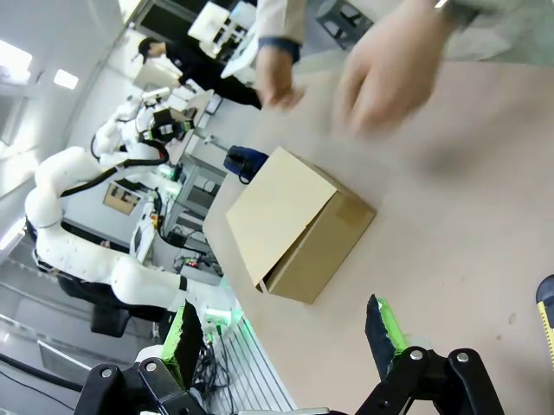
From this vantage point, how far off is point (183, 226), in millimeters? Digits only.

2597

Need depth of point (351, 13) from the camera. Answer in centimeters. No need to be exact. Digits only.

258

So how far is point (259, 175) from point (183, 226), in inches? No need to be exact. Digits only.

84

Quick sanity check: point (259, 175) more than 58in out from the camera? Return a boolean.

False

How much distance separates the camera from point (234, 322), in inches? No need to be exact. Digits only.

36

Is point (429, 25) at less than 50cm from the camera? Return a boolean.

True

